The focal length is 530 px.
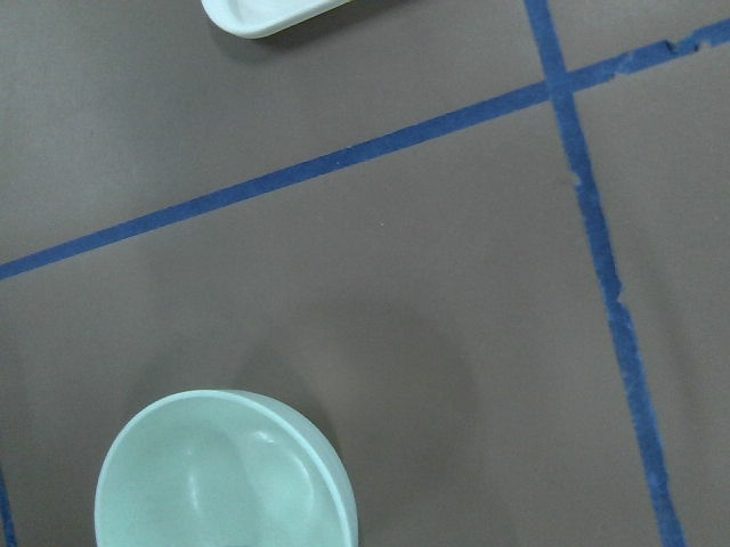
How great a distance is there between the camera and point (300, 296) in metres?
0.288

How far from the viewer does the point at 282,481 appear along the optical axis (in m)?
0.282

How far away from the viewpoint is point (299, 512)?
27.9 centimetres

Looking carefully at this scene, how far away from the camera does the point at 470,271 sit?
261mm

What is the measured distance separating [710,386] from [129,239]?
317mm

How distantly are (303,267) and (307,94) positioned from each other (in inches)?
3.70

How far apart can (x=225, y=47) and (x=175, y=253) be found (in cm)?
12.2

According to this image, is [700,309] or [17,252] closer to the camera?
[700,309]

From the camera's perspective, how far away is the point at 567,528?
0.249 meters

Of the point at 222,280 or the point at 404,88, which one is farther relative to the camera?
the point at 222,280

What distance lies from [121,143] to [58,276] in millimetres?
96

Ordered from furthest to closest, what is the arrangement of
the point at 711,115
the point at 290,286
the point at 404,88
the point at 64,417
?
the point at 64,417 → the point at 290,286 → the point at 404,88 → the point at 711,115

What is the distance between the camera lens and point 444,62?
0.263 m

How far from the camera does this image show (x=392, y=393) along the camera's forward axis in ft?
0.896

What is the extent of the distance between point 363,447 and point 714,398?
166mm

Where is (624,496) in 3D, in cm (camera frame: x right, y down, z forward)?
(11.8, 10.3, 24.1)

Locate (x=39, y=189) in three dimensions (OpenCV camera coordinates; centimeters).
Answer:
(-21.3, -5.3, 34.2)

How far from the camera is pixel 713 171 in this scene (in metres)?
0.229

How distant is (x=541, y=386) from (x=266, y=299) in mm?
151

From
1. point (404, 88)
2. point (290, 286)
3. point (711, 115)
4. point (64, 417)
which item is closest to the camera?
point (711, 115)

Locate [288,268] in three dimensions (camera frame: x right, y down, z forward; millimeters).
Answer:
(-43, -2, 290)

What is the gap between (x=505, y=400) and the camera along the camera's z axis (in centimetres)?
25.6

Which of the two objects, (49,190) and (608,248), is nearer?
(608,248)
